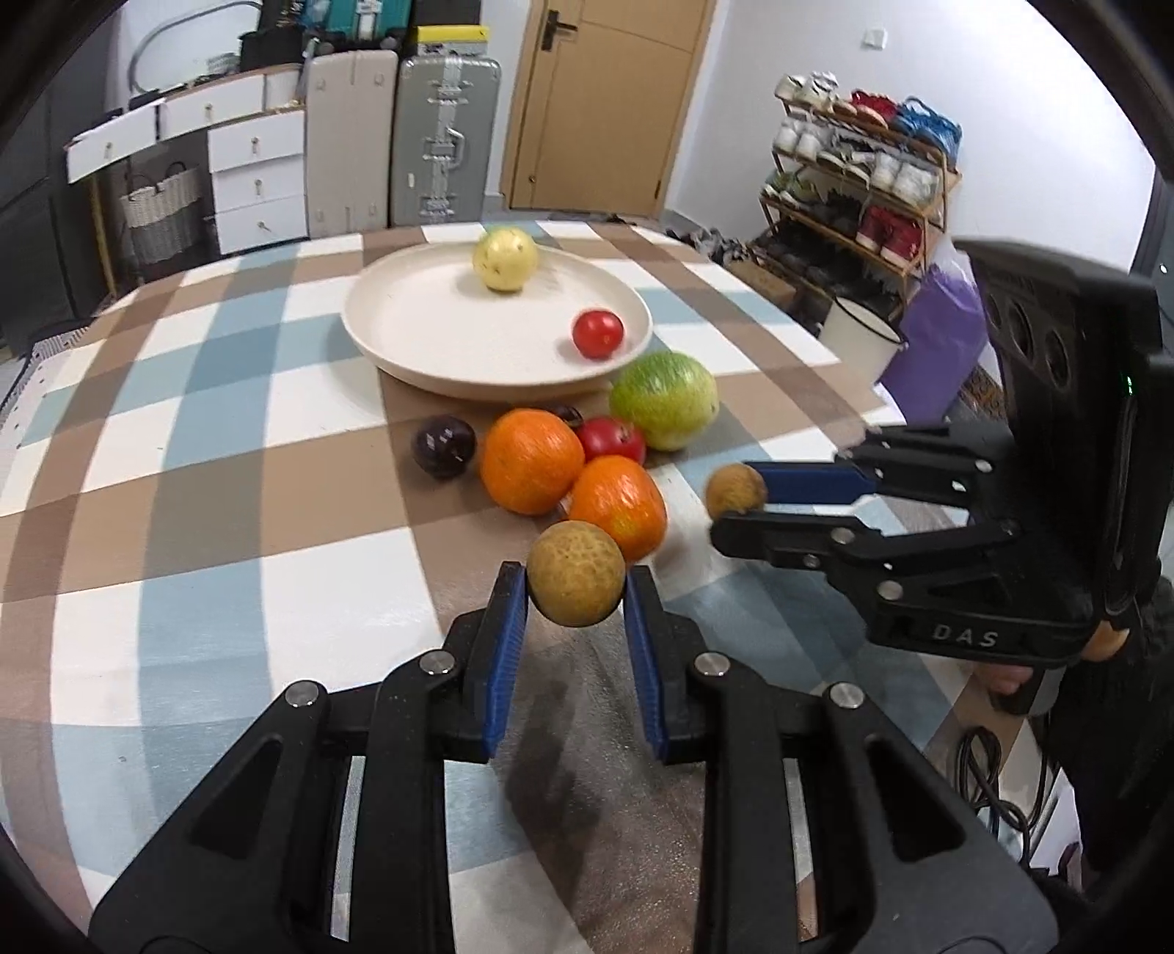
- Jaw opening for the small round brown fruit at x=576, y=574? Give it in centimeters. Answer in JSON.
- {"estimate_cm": 2.6}
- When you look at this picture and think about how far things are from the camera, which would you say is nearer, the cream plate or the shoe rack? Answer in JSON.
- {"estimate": "cream plate"}
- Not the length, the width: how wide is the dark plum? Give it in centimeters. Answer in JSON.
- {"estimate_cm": 3.5}
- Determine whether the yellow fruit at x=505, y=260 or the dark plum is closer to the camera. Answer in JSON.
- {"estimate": "dark plum"}
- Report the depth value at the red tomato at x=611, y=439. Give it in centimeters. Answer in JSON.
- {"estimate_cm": 24.7}
